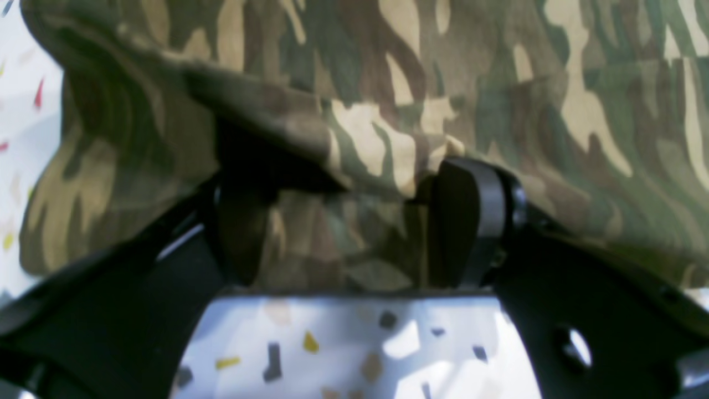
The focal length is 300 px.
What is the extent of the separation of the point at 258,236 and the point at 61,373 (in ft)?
0.177

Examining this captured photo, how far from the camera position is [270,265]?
98mm

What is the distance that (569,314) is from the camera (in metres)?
0.063

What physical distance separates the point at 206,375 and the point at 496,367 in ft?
0.348

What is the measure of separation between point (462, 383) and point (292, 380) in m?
0.062

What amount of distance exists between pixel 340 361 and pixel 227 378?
0.041 metres

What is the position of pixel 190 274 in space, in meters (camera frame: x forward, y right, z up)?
(0.073, -0.041, -0.017)

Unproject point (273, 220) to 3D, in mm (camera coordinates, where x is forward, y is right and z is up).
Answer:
(102, -29, -6)

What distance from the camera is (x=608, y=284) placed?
55mm

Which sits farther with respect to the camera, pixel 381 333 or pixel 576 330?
pixel 381 333

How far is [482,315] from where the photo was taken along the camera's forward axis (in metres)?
0.112

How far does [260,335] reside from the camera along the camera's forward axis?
108mm

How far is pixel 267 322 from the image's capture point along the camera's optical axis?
0.108 m

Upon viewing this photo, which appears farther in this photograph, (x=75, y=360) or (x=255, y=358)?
(x=255, y=358)

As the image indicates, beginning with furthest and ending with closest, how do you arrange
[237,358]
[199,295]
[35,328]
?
[237,358] > [199,295] > [35,328]

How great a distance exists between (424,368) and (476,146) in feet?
0.276

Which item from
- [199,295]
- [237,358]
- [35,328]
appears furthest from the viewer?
[237,358]

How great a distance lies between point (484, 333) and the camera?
112mm

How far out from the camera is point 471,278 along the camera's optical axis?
0.080 meters

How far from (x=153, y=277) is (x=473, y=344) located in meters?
0.105

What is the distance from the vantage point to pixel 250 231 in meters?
0.091

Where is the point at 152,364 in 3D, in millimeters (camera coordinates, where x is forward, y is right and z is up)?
(65, -45, -35)

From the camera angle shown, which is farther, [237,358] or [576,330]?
[237,358]
